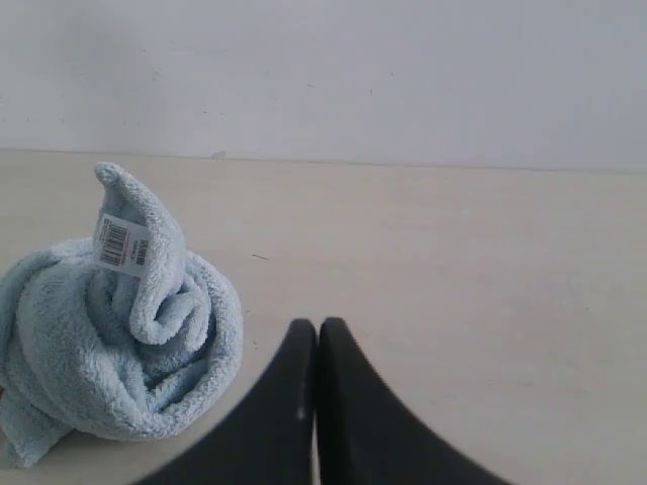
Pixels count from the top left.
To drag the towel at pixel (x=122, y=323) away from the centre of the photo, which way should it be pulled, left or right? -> Left.
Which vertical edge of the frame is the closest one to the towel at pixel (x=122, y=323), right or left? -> Left.
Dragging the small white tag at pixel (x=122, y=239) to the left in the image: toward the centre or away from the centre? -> Away from the centre.
